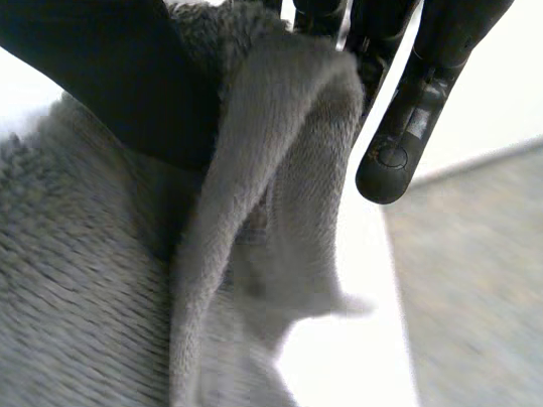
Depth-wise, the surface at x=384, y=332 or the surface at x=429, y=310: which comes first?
The surface at x=384, y=332 is nearer the lens.

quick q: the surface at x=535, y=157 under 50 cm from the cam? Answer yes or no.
no

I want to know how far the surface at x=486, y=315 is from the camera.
Roughly 64.9 cm.

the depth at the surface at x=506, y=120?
73.3 cm.

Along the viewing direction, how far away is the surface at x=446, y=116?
It's roughly 72.9 cm from the lens.

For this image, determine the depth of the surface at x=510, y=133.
Depth: 75.5 cm.

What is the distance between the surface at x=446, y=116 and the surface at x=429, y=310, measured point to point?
Around 35.1 cm.

